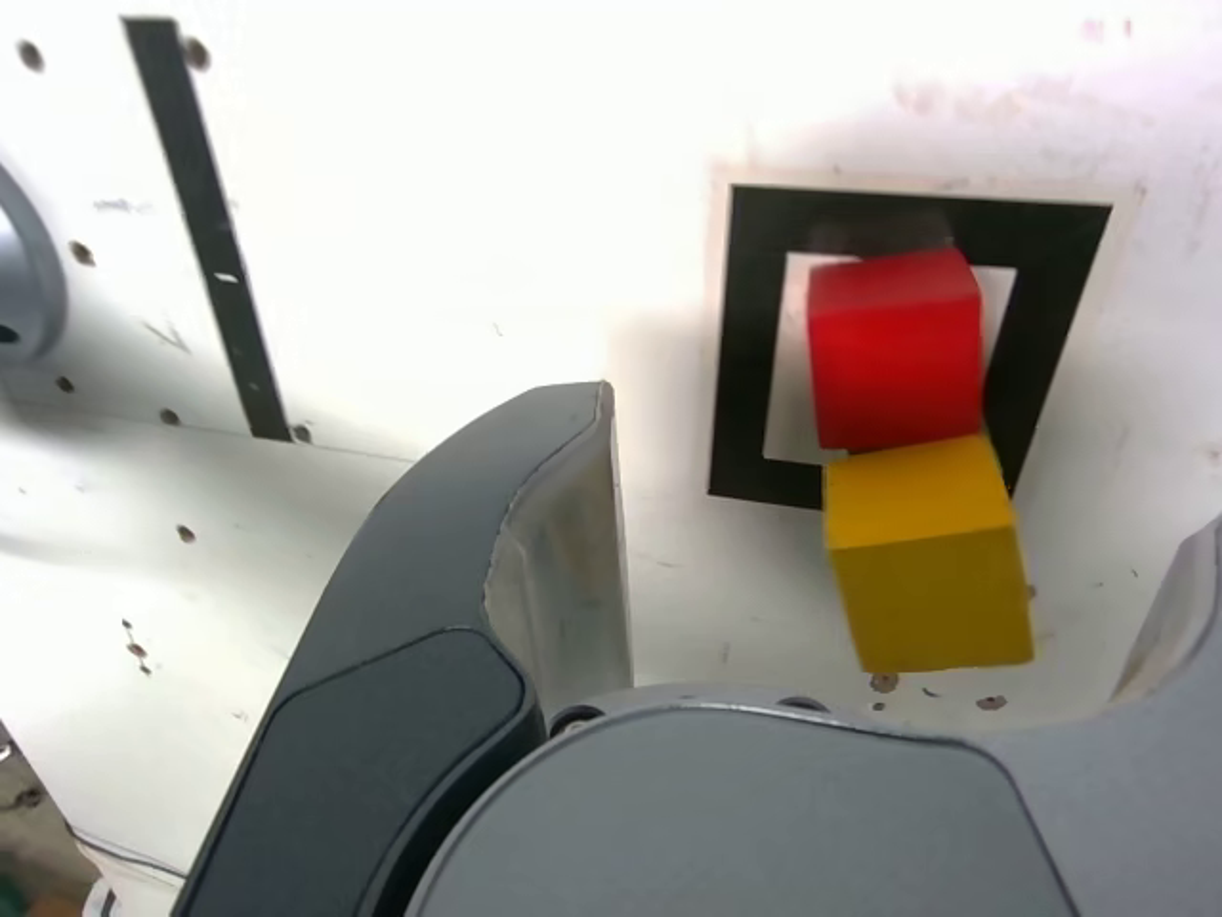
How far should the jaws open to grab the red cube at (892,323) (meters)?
It's about 0.039m across.
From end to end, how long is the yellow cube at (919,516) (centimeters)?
5.4cm end to end.
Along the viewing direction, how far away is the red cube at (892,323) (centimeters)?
I'd say 17.7cm.
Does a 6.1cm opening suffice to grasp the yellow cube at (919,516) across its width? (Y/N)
Y
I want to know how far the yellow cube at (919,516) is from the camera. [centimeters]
Looks like 17.0cm.
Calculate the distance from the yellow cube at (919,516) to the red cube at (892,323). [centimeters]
They're about 4.6cm apart.
